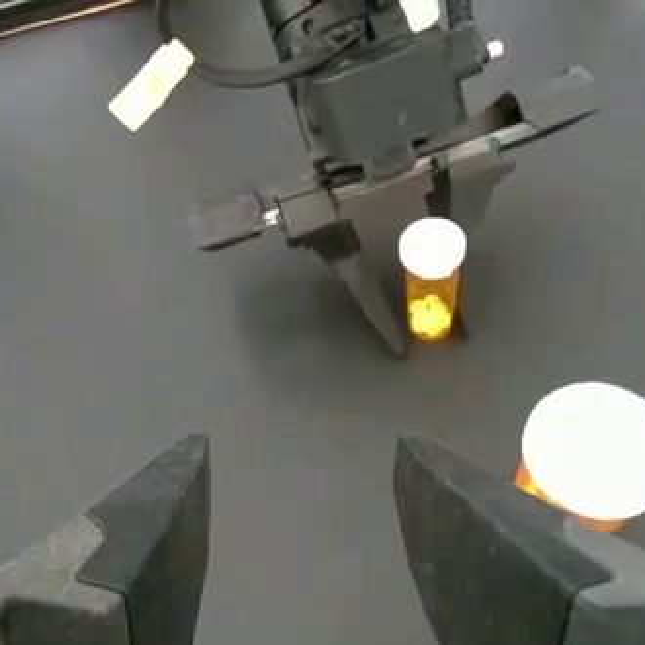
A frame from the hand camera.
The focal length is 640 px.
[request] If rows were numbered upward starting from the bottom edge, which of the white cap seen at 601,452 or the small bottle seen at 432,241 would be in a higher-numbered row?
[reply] the small bottle
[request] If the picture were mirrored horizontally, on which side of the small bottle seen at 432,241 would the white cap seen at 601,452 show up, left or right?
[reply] left
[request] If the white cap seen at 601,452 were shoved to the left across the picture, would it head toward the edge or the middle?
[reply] the middle
